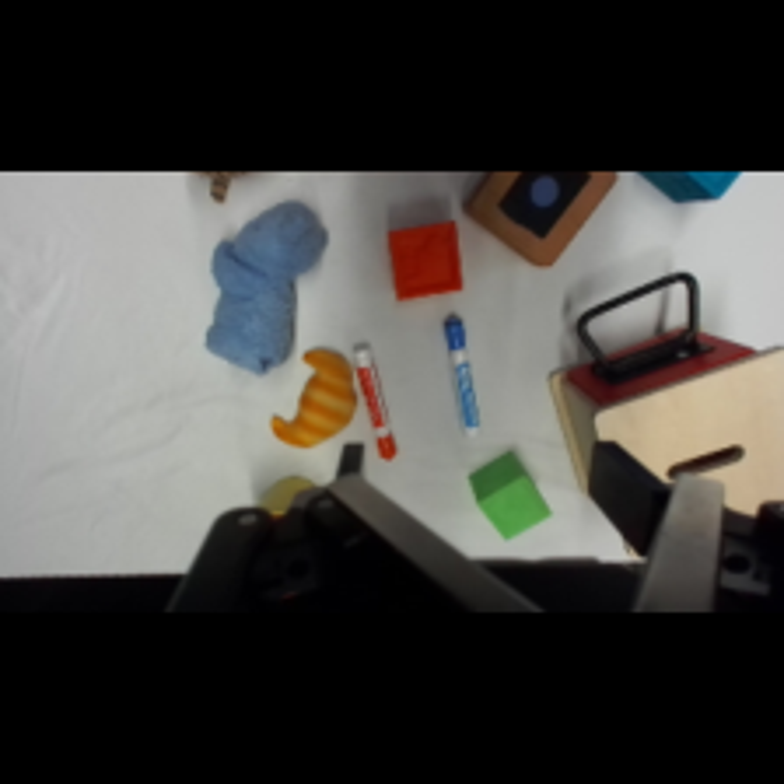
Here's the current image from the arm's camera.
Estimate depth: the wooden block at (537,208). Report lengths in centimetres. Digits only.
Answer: 34.6
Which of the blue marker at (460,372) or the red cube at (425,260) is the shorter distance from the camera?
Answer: red cube
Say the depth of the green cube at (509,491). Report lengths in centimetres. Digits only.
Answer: 42.9
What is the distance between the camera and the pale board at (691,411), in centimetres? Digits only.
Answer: 32.7
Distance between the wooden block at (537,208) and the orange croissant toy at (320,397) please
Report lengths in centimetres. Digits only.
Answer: 25.5
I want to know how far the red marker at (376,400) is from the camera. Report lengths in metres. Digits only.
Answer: 0.428
